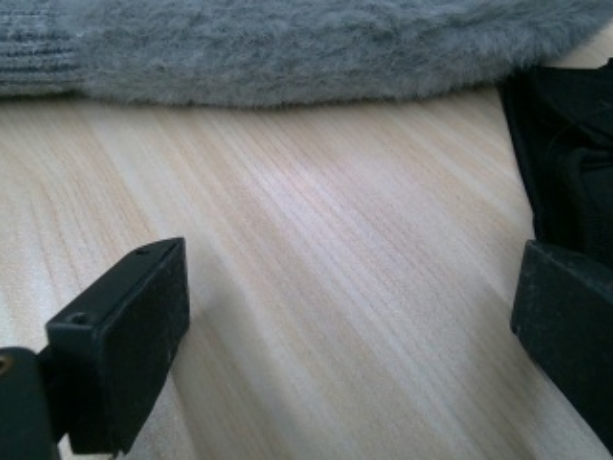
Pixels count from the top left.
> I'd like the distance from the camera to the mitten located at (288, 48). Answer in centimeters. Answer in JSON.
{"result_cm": 11.7}
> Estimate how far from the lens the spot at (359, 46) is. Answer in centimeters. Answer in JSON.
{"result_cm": 11.6}
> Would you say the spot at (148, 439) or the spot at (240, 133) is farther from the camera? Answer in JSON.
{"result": "spot at (240, 133)"}
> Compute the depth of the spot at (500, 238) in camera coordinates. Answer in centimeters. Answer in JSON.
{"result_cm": 11.4}
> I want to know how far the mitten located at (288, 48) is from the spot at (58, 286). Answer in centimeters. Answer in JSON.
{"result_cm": 8.9}
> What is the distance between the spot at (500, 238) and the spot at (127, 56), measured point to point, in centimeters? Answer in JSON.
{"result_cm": 11.7}
